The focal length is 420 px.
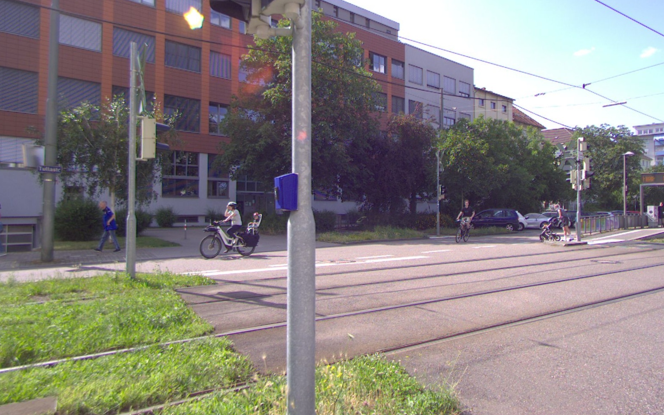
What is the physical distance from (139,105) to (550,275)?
28.4 feet

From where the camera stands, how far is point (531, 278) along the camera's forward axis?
8044 mm

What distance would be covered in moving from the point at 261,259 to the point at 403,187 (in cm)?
1952

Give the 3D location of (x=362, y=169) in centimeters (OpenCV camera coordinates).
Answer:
(198, -241, 2704)

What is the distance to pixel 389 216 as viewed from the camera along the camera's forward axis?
31.0 m

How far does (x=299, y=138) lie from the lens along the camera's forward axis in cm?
236

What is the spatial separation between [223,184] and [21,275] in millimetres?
27932

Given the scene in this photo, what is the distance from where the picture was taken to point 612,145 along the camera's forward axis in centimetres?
5294

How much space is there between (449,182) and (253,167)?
42.3ft

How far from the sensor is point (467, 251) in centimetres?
1291

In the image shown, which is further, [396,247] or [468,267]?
[396,247]

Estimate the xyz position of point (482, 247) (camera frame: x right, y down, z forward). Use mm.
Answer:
(5160, 1323, 14241)

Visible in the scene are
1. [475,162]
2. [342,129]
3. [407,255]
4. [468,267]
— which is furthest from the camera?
[475,162]

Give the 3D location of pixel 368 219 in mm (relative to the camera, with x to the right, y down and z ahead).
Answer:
(2706, 824, 30807)

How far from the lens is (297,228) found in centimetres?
233

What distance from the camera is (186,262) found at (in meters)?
10.9

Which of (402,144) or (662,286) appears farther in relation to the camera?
(402,144)

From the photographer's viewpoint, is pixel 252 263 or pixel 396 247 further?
pixel 396 247

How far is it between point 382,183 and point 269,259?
18392 millimetres

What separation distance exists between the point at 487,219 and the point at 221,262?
23.9m

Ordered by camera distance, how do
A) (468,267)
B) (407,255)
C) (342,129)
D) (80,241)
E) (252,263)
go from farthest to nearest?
(342,129) → (80,241) → (407,255) → (252,263) → (468,267)

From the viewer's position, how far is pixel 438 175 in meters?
27.7

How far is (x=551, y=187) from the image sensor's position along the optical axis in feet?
138
